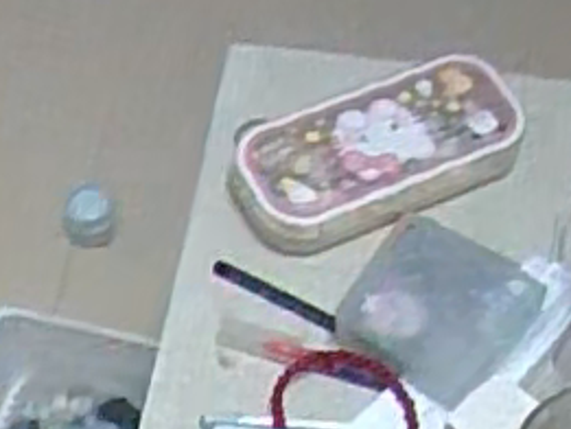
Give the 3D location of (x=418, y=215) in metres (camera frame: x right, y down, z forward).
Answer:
(0.077, 0.001, 0.721)

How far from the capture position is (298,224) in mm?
694

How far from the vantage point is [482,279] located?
64.8cm

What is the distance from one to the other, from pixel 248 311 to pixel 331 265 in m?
0.058

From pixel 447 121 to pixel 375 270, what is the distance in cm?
11.5

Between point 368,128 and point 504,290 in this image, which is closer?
point 504,290

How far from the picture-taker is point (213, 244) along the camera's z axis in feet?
2.264

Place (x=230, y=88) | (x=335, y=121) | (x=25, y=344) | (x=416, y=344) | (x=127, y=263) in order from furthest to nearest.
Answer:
(x=127, y=263), (x=25, y=344), (x=230, y=88), (x=335, y=121), (x=416, y=344)

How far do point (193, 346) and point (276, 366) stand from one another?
0.149ft

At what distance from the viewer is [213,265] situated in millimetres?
687

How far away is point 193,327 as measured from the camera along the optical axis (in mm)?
666

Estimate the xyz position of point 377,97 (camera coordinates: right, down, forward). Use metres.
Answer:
(0.054, -0.069, 0.745)

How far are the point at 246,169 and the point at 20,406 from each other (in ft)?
2.618

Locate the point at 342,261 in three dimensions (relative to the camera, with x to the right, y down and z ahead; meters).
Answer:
(0.032, 0.026, 0.704)

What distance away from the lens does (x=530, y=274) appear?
0.651m

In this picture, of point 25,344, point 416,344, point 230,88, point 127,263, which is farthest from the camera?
point 127,263

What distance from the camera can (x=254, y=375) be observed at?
65.1cm

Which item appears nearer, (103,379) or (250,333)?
(250,333)

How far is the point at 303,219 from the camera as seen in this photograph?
69.4 centimetres

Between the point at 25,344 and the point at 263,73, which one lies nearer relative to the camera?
the point at 263,73

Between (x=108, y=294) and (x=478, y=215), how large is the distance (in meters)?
0.944

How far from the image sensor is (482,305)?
64.3cm

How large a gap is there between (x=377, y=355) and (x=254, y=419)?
0.237 ft
